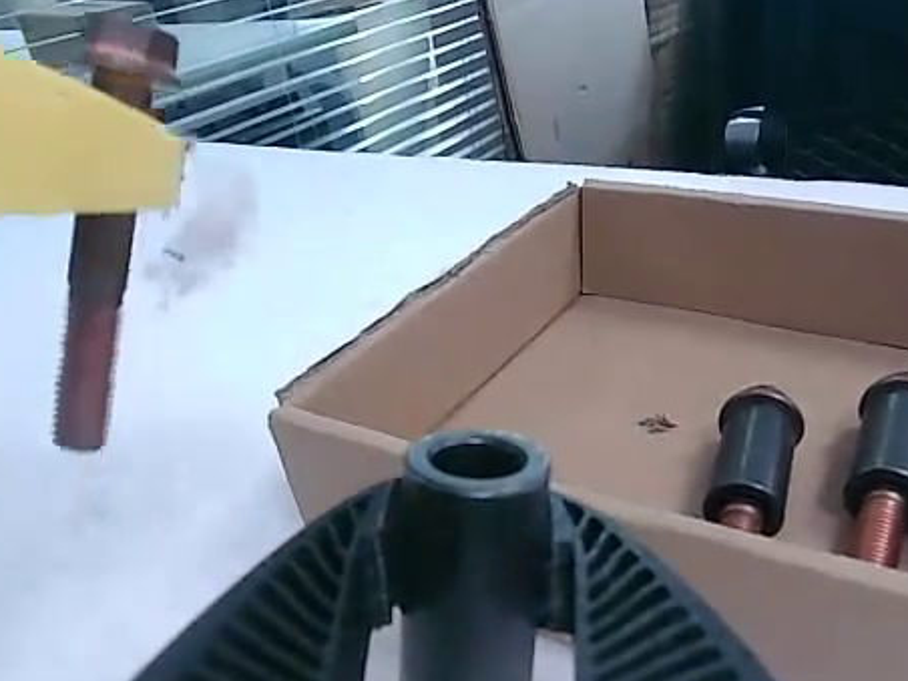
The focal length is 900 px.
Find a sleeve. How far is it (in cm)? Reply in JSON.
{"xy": [471, 617], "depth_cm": 11.5}
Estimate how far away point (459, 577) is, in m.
0.112
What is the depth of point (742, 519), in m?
0.200
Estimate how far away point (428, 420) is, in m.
0.249
